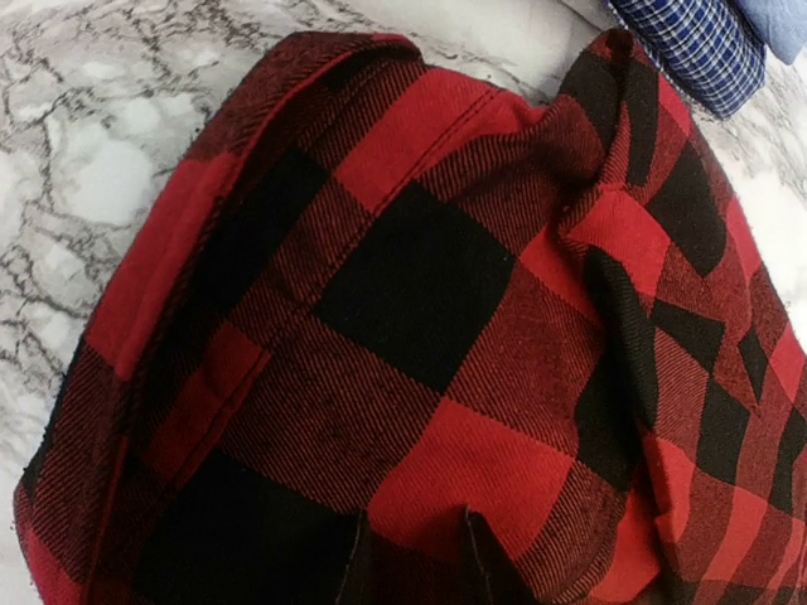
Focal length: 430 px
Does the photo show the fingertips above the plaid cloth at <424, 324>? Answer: No
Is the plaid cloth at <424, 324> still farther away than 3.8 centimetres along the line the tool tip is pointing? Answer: No
